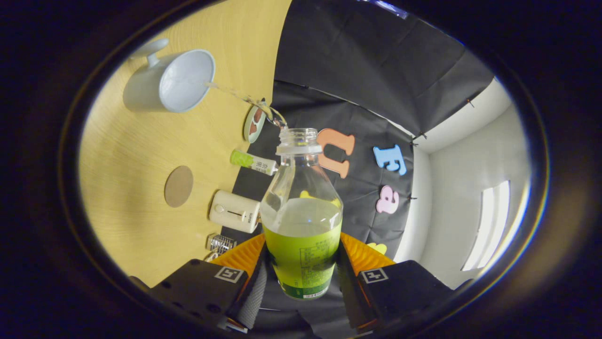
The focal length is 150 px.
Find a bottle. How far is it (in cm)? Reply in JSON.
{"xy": [302, 205], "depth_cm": 9.5}
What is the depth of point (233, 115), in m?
0.442
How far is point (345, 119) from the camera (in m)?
0.991
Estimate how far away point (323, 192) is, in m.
0.102
